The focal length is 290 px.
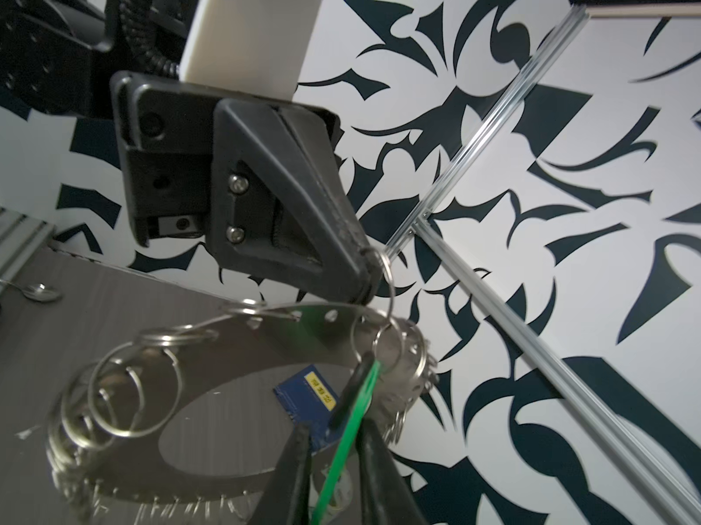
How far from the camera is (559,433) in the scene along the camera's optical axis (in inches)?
19.02

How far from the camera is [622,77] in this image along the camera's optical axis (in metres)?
0.579

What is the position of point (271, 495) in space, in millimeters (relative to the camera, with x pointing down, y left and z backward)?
(48, 17, -63)

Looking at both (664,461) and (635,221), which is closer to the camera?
(664,461)

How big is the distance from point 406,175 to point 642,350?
54.6 cm

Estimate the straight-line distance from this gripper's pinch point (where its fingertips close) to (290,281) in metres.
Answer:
0.052

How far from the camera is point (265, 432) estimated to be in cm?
53.7

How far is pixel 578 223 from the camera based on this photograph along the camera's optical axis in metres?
0.553

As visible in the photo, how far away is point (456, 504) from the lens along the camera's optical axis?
21.94 inches

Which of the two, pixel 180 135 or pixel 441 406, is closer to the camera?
pixel 180 135

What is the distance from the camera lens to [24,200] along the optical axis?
53.5 cm

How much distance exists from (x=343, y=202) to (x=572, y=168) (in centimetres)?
66.8

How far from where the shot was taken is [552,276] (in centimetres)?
55.8

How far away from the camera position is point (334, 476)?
78mm

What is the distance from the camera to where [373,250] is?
98 mm

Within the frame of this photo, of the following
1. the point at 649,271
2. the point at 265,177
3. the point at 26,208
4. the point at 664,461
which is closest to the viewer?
the point at 265,177

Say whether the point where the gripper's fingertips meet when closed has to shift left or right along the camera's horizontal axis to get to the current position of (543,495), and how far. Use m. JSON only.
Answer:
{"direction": "right", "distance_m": 0.309}

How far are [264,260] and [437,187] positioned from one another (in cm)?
76.7

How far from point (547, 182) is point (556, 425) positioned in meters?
0.427

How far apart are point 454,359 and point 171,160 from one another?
25.93 inches

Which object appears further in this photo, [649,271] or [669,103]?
[669,103]

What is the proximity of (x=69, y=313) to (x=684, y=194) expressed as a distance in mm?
982

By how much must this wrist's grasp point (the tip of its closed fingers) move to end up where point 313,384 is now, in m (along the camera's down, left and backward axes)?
(0.214, 0.082, -0.586)

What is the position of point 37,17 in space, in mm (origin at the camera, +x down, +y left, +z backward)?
(-132, 179, -162)

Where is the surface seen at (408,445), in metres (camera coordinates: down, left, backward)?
(0.387, -0.130, -0.665)

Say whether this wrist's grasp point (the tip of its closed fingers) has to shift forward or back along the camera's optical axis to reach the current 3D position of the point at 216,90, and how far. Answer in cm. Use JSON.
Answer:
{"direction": "forward", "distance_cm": 2.5}

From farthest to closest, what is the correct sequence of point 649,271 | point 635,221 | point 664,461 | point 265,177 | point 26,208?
point 26,208 > point 635,221 > point 649,271 > point 664,461 > point 265,177
